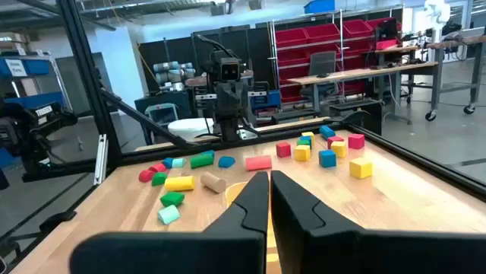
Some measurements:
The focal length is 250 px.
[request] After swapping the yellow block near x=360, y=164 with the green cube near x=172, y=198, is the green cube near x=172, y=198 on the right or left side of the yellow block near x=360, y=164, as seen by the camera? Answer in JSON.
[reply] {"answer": "right"}
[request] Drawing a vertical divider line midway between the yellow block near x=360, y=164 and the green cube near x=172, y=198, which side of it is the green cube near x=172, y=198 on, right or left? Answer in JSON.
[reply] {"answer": "left"}
